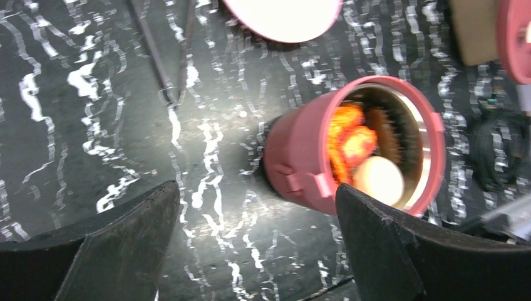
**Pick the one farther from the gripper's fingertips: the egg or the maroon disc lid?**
The maroon disc lid.

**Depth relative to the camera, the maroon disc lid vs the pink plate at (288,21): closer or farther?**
Closer.

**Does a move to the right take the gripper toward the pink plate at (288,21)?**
Yep.

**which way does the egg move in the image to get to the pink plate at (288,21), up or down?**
Up.

